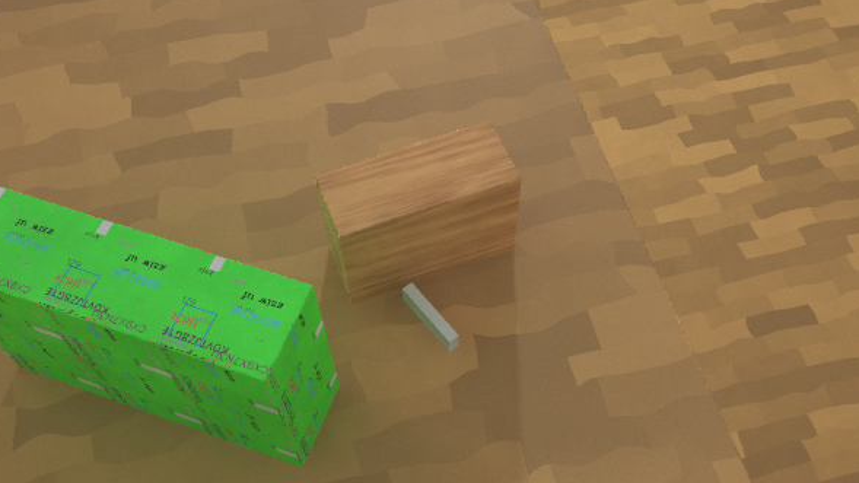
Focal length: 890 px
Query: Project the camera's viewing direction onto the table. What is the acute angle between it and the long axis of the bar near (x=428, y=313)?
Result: Around 36 deg
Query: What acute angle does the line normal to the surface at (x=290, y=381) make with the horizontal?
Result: Around 0 deg
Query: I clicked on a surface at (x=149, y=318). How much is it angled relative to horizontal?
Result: Around 0 deg
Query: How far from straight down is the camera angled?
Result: Around 33 deg
